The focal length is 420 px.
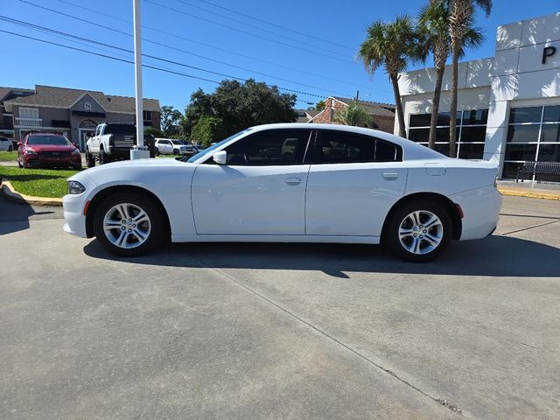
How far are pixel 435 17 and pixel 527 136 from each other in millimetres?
6291

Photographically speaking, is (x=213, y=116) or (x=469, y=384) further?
(x=213, y=116)

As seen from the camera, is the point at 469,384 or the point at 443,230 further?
the point at 443,230

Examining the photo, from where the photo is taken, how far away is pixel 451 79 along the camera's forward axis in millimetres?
19969

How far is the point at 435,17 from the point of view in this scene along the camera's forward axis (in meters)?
17.3

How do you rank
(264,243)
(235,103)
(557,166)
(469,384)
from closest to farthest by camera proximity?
(469,384)
(264,243)
(557,166)
(235,103)

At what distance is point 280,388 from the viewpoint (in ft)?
7.97

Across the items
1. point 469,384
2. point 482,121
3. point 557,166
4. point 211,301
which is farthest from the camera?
point 482,121

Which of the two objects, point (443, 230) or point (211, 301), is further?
point (443, 230)

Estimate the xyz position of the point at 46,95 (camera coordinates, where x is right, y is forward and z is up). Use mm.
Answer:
(-31815, 56750, 15579)

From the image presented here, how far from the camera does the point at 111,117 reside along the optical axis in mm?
59594

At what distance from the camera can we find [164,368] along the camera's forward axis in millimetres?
2598

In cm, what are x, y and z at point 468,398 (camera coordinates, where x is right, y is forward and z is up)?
(107, 237, -107)

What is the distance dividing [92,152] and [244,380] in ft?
59.9

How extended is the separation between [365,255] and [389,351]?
2.37 metres

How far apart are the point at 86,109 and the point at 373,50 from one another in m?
49.4

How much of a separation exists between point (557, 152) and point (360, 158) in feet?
50.7

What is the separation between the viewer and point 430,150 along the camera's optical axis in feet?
16.7

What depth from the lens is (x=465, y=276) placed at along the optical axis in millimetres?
4516

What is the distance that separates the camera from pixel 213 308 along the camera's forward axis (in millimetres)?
3494

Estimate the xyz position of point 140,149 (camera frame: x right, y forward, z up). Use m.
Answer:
(-3.47, 10.35, 1.51)

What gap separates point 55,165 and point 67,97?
48810 millimetres

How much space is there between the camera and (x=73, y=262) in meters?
4.66
